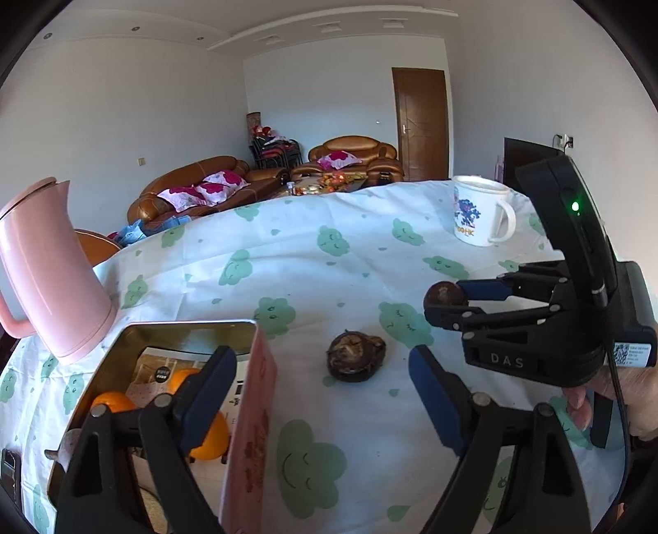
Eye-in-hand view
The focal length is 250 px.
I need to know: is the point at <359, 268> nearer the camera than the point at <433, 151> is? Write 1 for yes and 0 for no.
1
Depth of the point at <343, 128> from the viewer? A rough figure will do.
Roughly 143 inches.
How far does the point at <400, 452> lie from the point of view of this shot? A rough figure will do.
Close to 5 inches.
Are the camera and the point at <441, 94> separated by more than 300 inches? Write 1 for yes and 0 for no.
0
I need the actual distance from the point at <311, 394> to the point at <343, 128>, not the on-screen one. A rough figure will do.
171 inches or so.
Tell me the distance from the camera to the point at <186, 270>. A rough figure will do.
13 inches.
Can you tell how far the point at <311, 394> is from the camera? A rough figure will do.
Approximately 7 inches.
